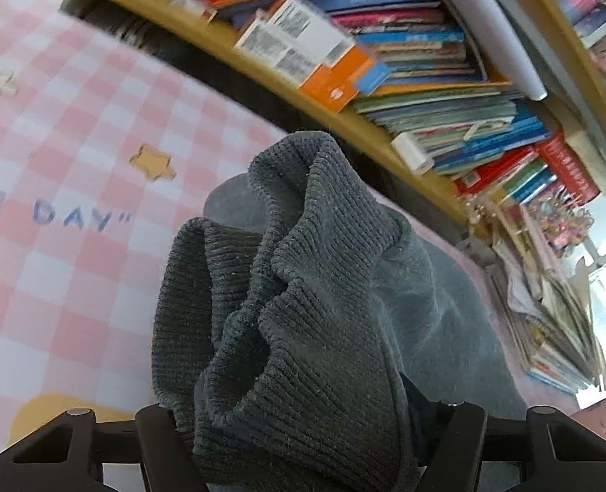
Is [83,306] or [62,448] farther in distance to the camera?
[83,306]

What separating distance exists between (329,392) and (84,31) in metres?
0.40

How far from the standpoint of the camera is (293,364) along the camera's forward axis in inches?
3.74

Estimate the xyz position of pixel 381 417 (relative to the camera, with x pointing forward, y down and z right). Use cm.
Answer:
(10.1, 4.4, 2.0)

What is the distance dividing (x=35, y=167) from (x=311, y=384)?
0.726 feet

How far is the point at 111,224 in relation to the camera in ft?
0.77

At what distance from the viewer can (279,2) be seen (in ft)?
1.28

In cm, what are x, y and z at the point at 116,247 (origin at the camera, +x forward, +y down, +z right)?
(22.8, -0.1, -10.8)

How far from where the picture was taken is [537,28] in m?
0.48

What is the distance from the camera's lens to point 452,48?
49.4cm

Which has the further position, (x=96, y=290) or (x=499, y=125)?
(x=499, y=125)

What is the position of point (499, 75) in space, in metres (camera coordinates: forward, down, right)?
(0.492, -0.236, 0.261)

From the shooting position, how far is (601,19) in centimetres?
36.8

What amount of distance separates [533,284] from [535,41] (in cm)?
35.8

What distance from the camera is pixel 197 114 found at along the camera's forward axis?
365 millimetres

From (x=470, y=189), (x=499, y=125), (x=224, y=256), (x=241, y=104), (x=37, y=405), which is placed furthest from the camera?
(x=470, y=189)

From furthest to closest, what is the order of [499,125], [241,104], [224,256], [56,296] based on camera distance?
[499,125] > [241,104] > [56,296] > [224,256]

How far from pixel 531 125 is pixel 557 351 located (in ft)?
1.15

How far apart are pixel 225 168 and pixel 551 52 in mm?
516

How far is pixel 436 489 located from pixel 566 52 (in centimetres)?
58.4

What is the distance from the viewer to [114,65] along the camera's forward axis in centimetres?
32.8

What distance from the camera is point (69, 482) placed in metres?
0.06

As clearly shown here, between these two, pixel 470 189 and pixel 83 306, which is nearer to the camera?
pixel 83 306
